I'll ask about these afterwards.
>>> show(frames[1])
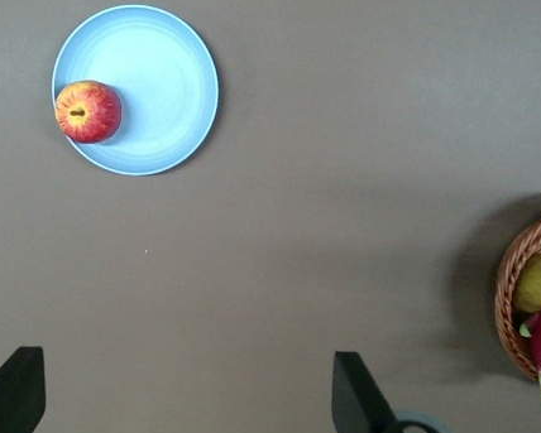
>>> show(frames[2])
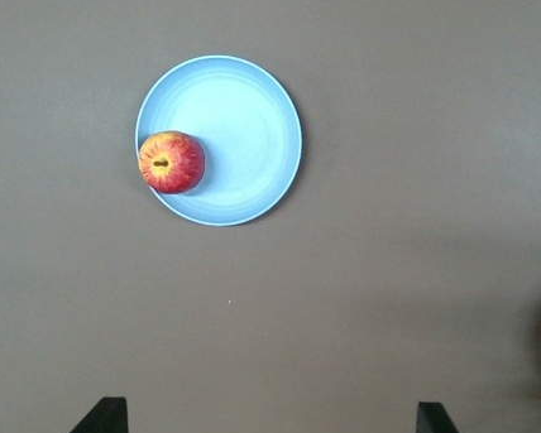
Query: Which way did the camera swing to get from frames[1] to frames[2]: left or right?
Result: Left
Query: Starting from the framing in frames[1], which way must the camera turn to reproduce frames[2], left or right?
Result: Left
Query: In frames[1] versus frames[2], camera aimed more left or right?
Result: Right
